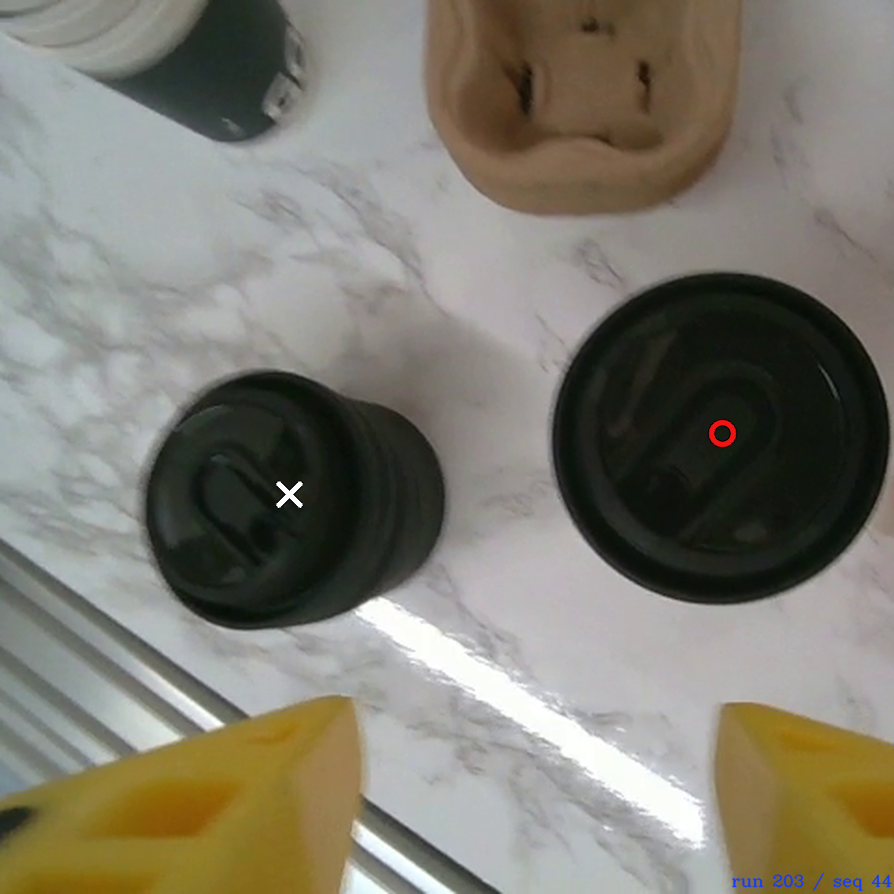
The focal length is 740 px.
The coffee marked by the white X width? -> 10.8 cm
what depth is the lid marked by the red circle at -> 18.3 cm
